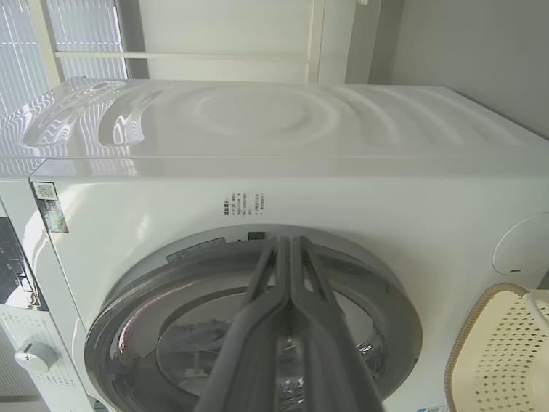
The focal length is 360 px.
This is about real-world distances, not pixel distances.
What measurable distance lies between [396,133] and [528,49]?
28.3cm

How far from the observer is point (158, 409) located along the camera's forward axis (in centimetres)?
55.7

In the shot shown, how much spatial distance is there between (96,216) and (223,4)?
819mm

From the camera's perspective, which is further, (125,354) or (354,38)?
(354,38)

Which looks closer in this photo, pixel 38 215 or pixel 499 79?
pixel 38 215

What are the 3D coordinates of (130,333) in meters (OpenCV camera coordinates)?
(-0.180, 0.157, 0.444)

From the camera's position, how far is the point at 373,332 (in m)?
0.48

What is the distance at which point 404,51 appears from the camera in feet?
3.06

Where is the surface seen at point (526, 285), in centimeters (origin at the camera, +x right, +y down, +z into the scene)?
(36.3, 11.6, 51.2)

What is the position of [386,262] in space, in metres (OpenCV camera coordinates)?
(0.143, 0.073, 0.464)

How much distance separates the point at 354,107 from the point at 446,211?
23.3 cm

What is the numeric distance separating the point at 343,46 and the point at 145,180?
900mm

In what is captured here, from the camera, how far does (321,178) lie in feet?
1.27

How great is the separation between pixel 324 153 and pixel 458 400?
1.508 feet

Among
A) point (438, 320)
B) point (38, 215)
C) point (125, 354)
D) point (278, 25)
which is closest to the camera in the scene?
point (38, 215)

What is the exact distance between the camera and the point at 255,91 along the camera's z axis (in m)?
0.62

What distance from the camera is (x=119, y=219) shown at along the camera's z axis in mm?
391

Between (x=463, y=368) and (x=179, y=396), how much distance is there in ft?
1.48

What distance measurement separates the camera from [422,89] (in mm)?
698

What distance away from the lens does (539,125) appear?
52.9 cm

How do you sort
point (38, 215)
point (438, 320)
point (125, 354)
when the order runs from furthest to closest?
1. point (438, 320)
2. point (125, 354)
3. point (38, 215)

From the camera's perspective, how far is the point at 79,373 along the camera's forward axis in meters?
0.55
